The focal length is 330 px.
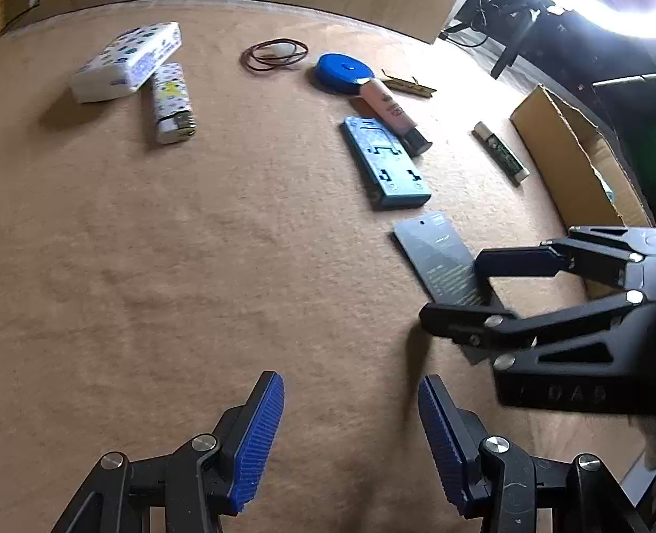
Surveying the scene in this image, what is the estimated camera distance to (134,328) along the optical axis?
0.123 metres

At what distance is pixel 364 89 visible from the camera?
230mm

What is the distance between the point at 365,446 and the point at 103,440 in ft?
0.380

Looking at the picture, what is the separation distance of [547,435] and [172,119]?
30.8cm

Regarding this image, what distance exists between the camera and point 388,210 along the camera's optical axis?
0.195m

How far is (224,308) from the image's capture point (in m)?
0.140

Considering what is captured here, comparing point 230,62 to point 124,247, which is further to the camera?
point 230,62

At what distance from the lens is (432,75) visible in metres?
0.315

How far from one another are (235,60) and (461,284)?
0.240 metres

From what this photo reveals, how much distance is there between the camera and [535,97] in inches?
11.61

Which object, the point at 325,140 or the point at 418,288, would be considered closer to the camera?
the point at 418,288

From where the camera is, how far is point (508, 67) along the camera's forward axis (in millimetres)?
494

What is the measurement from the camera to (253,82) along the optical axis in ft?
0.700

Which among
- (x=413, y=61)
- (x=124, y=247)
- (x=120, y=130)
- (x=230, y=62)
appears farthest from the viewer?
(x=413, y=61)

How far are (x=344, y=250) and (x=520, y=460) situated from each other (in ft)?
0.429

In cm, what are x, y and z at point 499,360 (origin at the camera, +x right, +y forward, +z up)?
(5.7, 9.5, -3.1)

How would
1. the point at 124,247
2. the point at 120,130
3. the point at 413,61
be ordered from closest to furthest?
the point at 124,247, the point at 120,130, the point at 413,61

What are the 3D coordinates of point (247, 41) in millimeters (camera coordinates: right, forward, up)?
(-75, 239, 203)

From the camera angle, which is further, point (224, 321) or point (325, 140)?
point (325, 140)

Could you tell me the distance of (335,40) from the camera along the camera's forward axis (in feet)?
0.931

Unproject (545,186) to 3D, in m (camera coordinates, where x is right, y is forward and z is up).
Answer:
(0.233, 0.293, 0.092)

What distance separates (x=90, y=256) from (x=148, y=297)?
0.040 metres

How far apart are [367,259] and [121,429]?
146 millimetres
